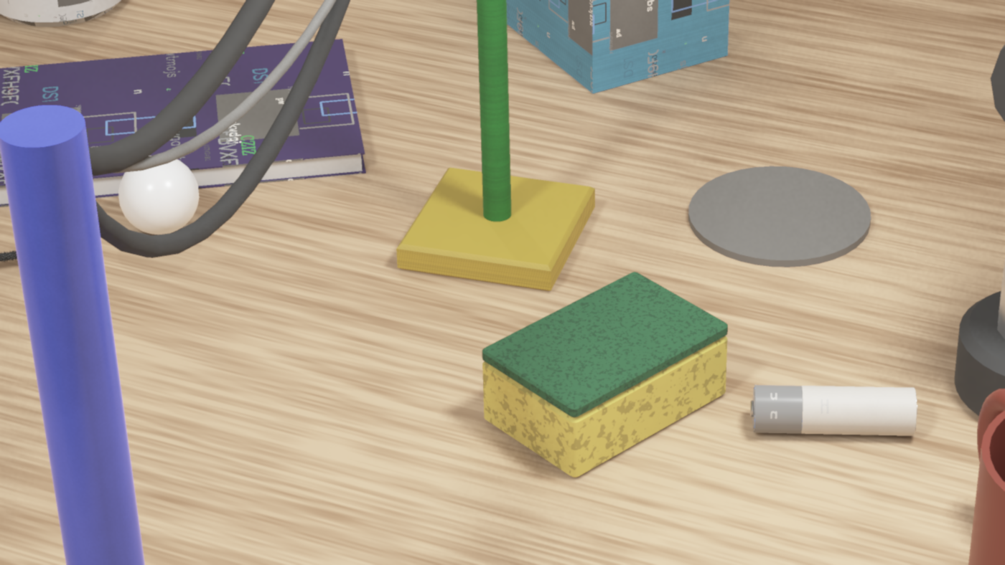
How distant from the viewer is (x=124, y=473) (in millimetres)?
744

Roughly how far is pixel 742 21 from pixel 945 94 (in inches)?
5.44

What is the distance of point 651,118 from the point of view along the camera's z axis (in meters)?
1.280

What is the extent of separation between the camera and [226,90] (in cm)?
129.1

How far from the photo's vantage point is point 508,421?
1036 mm

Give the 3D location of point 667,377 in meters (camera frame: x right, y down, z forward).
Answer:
(0.072, 0.041, 1.028)

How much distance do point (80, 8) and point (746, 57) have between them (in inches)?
15.29

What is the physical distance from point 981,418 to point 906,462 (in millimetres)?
67

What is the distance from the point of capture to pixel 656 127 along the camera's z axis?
127.1 cm

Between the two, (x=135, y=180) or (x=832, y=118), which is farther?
(x=832, y=118)

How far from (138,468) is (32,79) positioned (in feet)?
1.162

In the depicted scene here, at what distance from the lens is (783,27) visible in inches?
53.82

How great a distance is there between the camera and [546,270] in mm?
1131

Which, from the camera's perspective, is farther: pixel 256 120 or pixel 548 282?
pixel 256 120

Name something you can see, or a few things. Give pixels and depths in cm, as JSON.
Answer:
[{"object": "battery", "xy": [833, 410], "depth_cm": 102.5}, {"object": "ball", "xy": [159, 198], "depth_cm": 116.5}]

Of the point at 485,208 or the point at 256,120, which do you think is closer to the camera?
the point at 485,208

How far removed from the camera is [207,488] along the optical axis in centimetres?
101.6

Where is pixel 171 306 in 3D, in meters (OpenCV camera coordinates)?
(-0.159, 0.012, 1.135)
